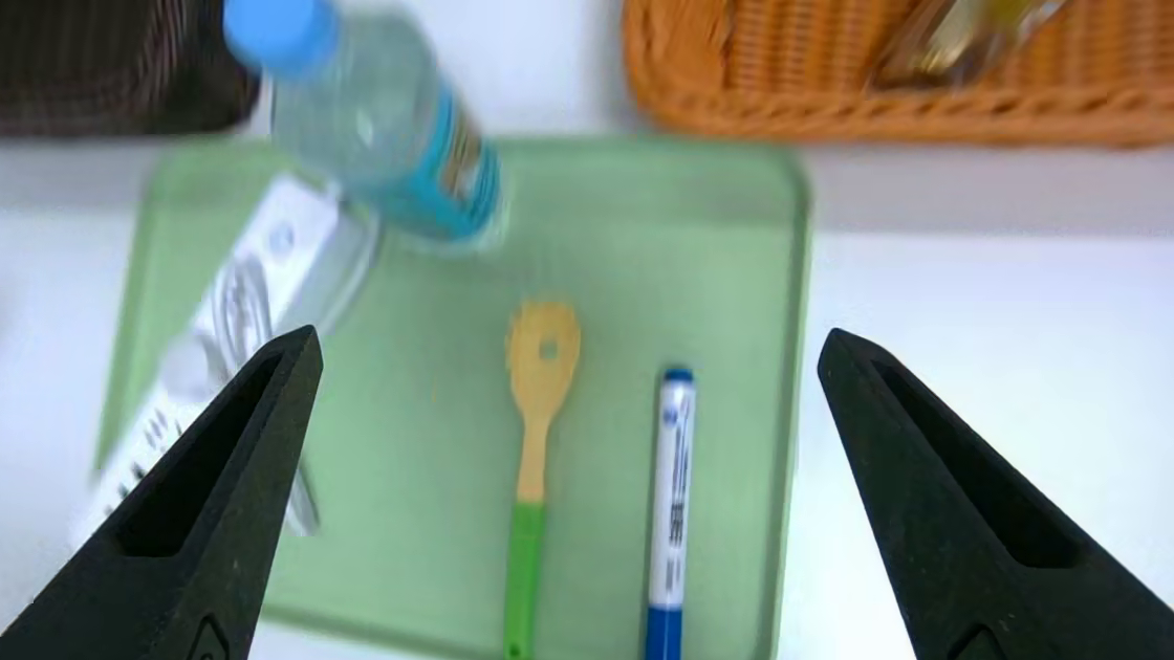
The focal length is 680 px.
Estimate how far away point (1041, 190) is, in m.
0.299
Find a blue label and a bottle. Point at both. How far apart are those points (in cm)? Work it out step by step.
Blue label: at (440, 200), depth ~ 29.1 cm
Bottle: at (370, 122), depth ~ 24.1 cm
Offset across the image ~ 2.5 cm
Depth offset = 29.1 - 24.1 = 5.0 cm
Total distance = sqrt(offset across the image**2 + depth offset**2) = sqrt(2.5**2 + 5.0**2) = 5.6 cm
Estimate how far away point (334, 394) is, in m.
0.375
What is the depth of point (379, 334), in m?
0.372
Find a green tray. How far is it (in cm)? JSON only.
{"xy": [654, 237], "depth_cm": 34.0}
